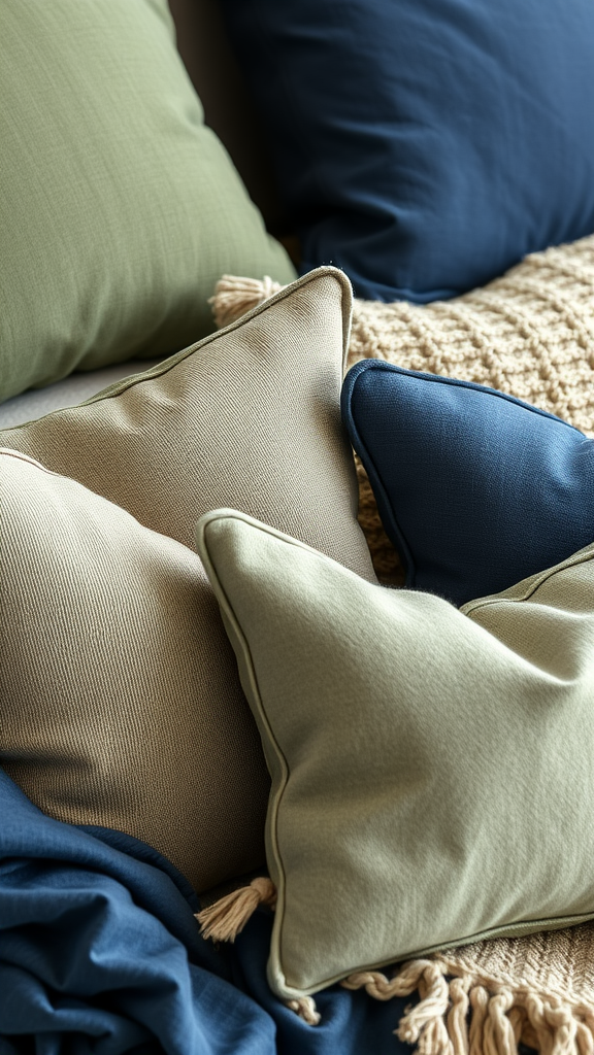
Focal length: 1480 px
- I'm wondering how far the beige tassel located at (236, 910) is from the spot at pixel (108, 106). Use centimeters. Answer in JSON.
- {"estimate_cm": 81.6}
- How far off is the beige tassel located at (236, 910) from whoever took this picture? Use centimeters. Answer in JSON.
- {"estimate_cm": 117.5}
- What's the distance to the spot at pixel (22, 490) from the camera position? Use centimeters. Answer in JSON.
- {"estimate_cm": 121.4}
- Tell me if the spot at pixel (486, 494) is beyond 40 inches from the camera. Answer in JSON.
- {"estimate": true}
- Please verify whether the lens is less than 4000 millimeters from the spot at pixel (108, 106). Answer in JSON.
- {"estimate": true}
